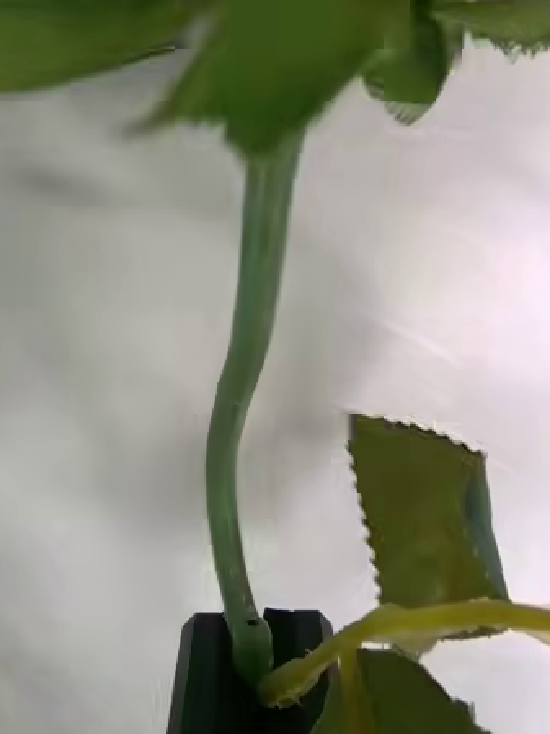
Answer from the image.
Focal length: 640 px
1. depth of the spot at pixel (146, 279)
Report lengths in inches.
3.9 inches
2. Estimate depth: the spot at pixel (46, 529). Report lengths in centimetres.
11.1 centimetres
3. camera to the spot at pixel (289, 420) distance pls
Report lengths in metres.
0.113 metres
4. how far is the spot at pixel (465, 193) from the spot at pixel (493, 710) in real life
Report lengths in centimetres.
11.4 centimetres
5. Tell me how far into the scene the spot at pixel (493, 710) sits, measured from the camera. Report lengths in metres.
0.149 metres
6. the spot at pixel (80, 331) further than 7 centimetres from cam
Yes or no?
Yes
